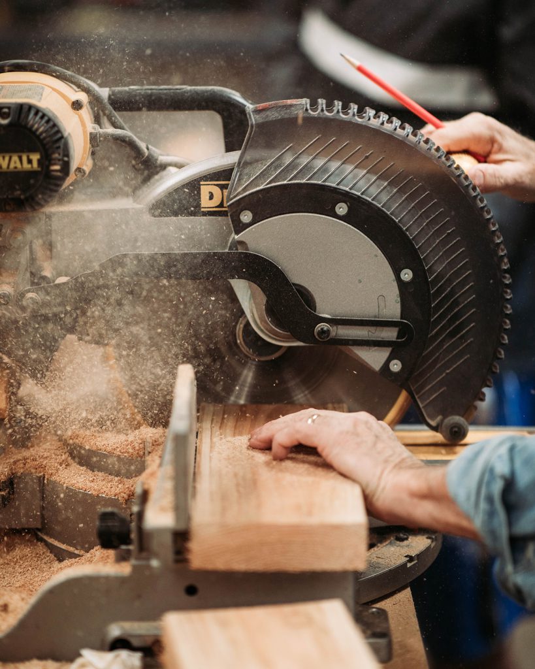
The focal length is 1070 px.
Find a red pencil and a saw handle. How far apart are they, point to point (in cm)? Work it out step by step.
Red pencil: at (404, 99), depth ≈ 115.1 cm
Saw handle: at (188, 103), depth ≈ 109.7 cm
Offset across the image ≈ 22.8 cm
Depth offset = 115.1 − 109.7 = 5.4 cm
Total distance = √(offset across the image² + depth offset²) = √(22.8² + 5.4²) = 23.4 cm
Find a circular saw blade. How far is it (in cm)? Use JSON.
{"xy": [223, 359], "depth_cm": 106.7}
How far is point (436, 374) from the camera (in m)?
1.06
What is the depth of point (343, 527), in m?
0.78
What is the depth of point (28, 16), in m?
1.25
